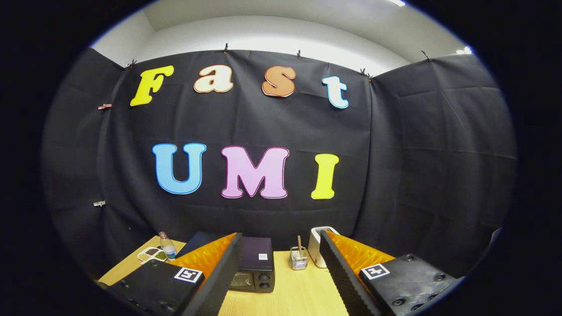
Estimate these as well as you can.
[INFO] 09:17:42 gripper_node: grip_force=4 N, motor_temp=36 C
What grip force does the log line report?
4 N

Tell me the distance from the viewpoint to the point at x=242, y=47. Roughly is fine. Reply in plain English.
Roughly 795 mm from the viewpoint.

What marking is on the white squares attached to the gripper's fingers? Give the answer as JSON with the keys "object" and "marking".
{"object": "white squares on the gripper's fingers", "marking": "a black and white square marker pattern"}

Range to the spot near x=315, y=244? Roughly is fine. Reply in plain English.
Roughly 683 mm.

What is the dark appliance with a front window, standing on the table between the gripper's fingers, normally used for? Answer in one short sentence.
It looks like a small oven, which is normally used for heating or cooking food.

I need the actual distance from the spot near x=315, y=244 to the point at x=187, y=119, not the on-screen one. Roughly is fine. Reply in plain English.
1013 mm or so.

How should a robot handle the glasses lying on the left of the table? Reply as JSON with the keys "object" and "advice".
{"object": "glasses", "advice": "Grip them gently by the frame and avoid pressing on or scratching the lenses."}

